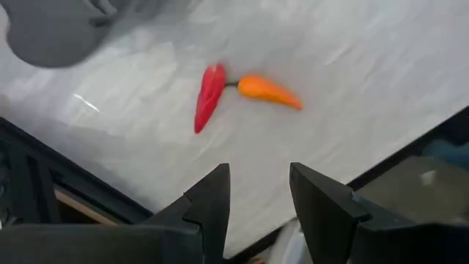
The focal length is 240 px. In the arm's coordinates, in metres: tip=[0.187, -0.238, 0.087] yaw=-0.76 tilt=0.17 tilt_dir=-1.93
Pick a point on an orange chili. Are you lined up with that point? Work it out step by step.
Orange chili: pixel (269, 89)
Spot straight below the gripper: (242, 106)
Offset right in the image ≈ 0.017 m
Offset up in the image ≈ 0.017 m
Image right, in the arm's axes = (cos(yaw), sin(yaw)) = (cos(-0.76), sin(-0.76)) = (0.725, -0.689)
Image up, in the arm's axes = (-sin(yaw), cos(yaw)) = (0.689, 0.725)
Move = offset right × image right + offset up × image up = 0.017 × (0.725, -0.689) + 0.017 × (0.689, 0.725) = (0.024, 0.001) m
New position = tip + move = (0.187, -0.238) + (0.024, 0.001) = (0.211, -0.237) m
Distance to move = √(0.024² + 0.001²) = 0.024 m
Lined up (within 0.02 m)? 0.024 ≥ 0.02, so no
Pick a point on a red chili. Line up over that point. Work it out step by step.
Red chili: pixel (209, 97)
Spot straight below the gripper: (242, 106)
Offset right in the image ≈ -0.024 m
Offset up in the image ≈ 0.012 m
Image right, in the arm's axes = (cos(yaw), sin(yaw)) = (cos(-0.76), sin(-0.76)) = (0.725, -0.689)
Image up, in the arm's axes = (-sin(yaw), cos(yaw)) = (0.689, 0.725)
Move = offset right × image right + offset up × image up = -0.024 × (0.725, -0.689) + 0.012 × (0.689, 0.725) = (-0.009, 0.025) m
New position = tip + move = (0.187, -0.238) + (-0.009, 0.025) = (0.178, -0.213) m
Distance to move = √((-0.009)² + 0.025²) = 0.027 m
Already lined up (within 0.02 m)? 0.027 ≥ 0.02, so no
